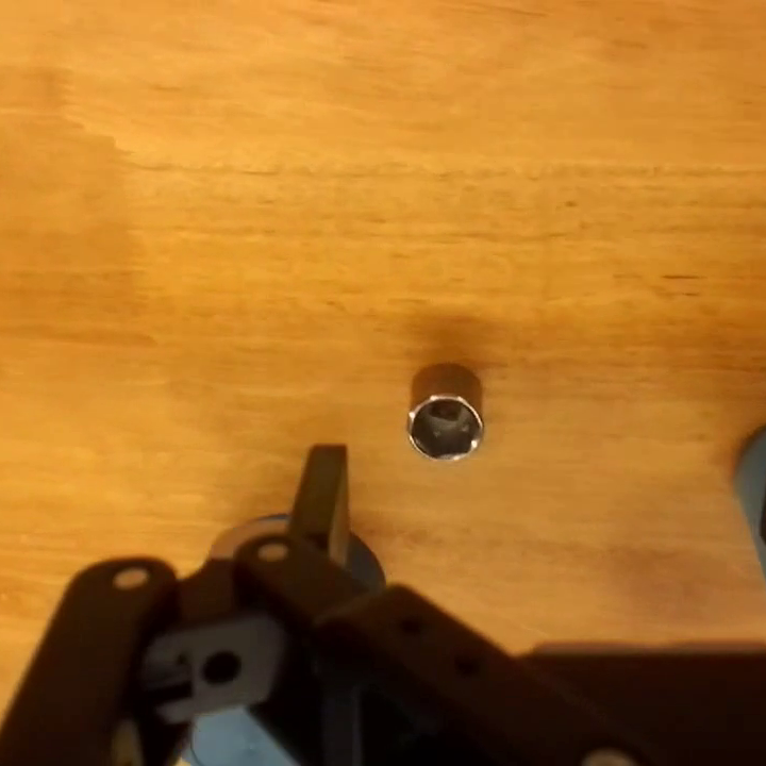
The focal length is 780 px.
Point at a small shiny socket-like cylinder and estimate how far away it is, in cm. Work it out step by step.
Location: (445, 412)
Endpoints: (446, 364), (446, 460)
Size in pixels = 460 − 364 = 96 px
Physical size ≈ 3.6 cm
Depth = focal length × physical size ÷ size in pixels = 780 × 3.6 ÷ 96 = 29.2 cm
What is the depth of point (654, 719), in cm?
8.4
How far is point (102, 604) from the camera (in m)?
0.100
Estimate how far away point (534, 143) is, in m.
0.260
